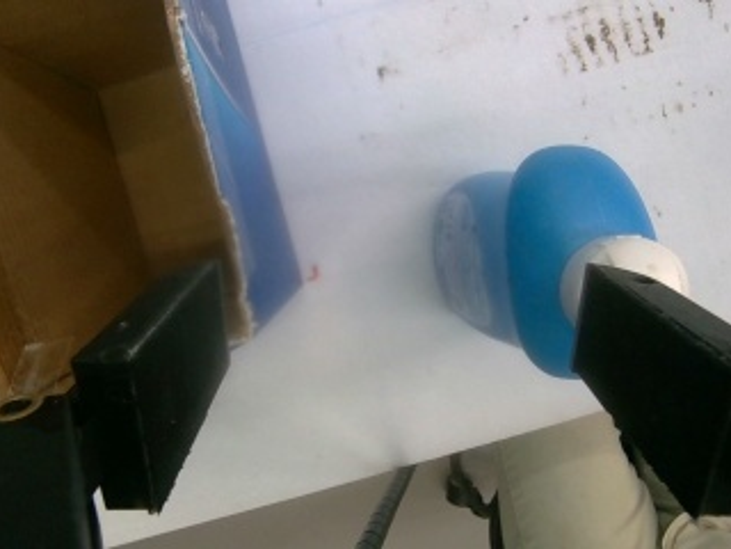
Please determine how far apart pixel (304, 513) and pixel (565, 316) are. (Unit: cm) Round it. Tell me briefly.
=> Straight line: 101 cm.
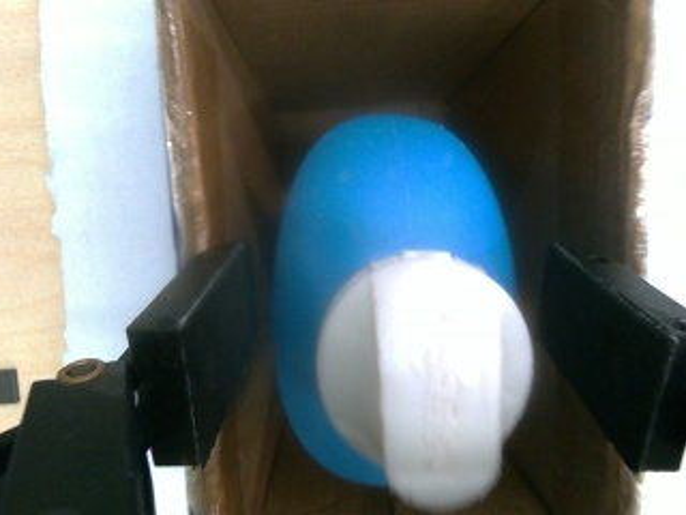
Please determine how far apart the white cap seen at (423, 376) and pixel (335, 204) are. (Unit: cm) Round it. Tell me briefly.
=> Straight line: 4 cm.
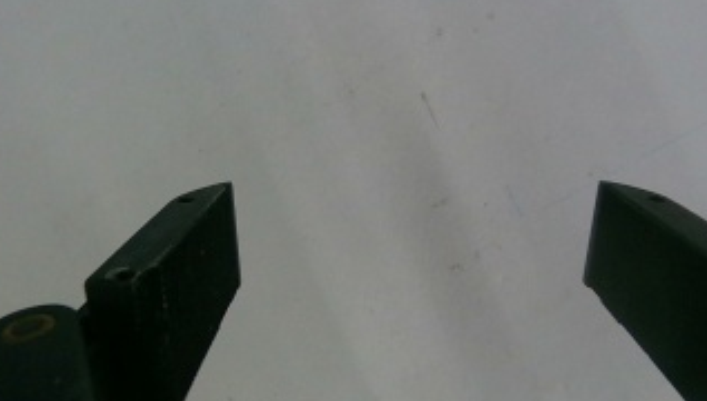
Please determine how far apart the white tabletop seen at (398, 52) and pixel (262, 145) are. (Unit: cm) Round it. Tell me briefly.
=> Straight line: 7 cm.
